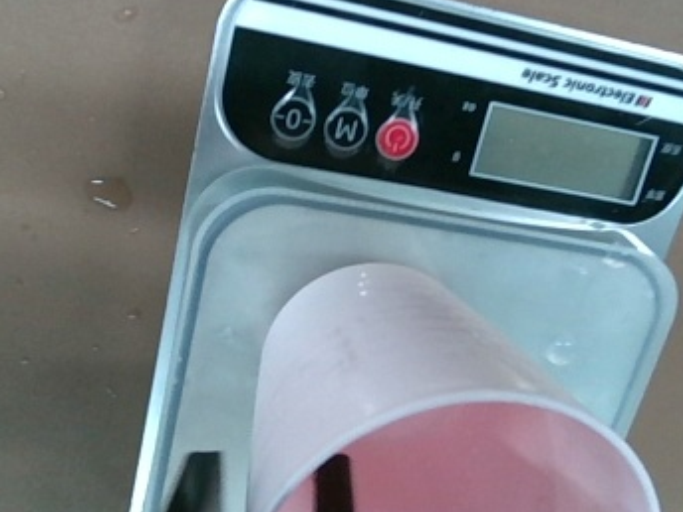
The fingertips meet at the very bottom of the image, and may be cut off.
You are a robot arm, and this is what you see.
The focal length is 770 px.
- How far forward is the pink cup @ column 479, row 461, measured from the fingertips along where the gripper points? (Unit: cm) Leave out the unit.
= 3.5
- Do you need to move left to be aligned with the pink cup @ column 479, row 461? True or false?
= false
